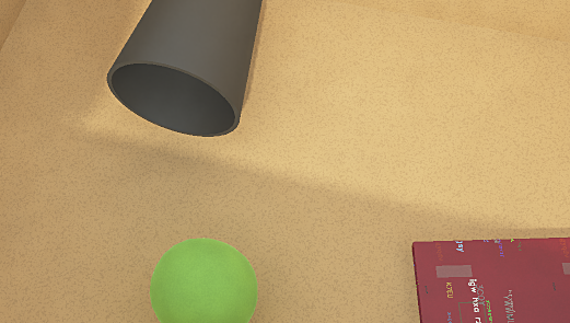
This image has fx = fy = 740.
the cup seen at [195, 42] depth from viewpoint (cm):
43
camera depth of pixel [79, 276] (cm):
46
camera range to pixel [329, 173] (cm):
48
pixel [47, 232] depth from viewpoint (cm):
47
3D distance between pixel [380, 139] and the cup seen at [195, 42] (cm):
14
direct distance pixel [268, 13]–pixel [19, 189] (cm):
21
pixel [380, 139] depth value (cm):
49
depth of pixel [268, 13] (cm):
54
